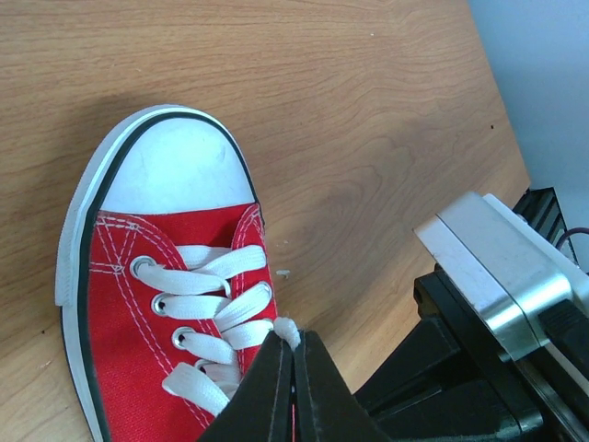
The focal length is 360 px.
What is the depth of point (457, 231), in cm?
11.0
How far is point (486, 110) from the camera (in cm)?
47.4
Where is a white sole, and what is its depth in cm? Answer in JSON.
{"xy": [70, 239], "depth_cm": 13.3}
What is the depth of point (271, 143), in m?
0.236
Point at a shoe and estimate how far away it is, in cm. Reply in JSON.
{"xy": [164, 296], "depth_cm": 13.9}
